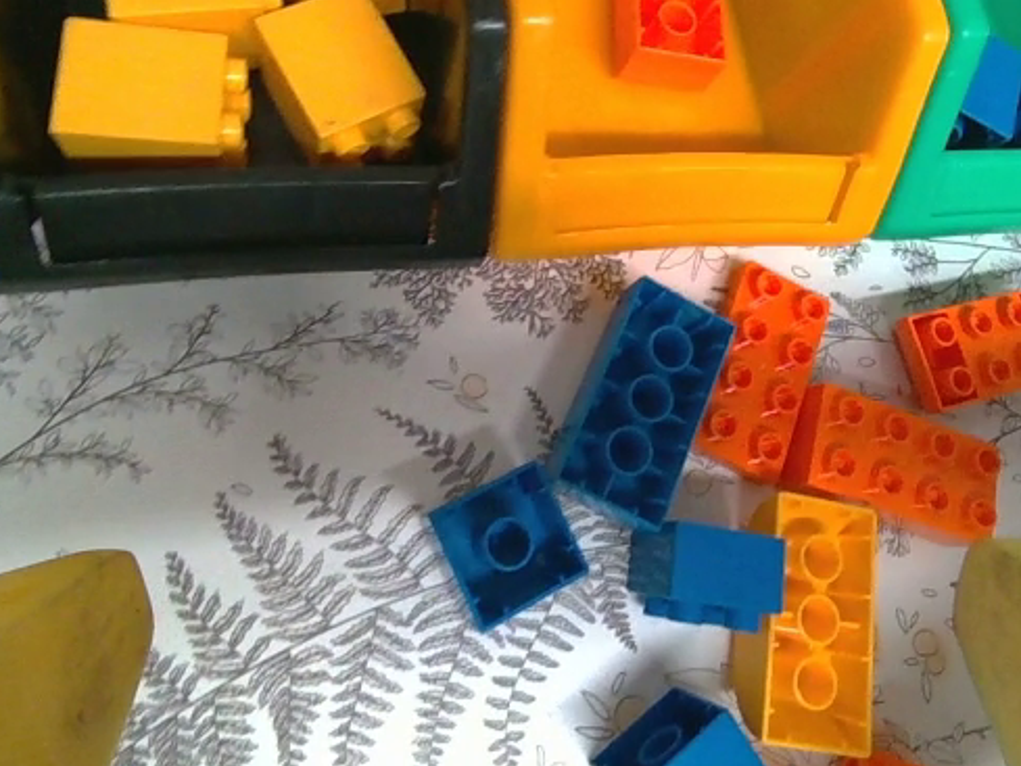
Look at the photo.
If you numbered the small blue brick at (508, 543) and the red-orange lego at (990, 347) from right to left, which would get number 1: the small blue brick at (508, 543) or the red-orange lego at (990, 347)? The red-orange lego.
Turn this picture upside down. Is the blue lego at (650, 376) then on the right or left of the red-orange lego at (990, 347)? Right.
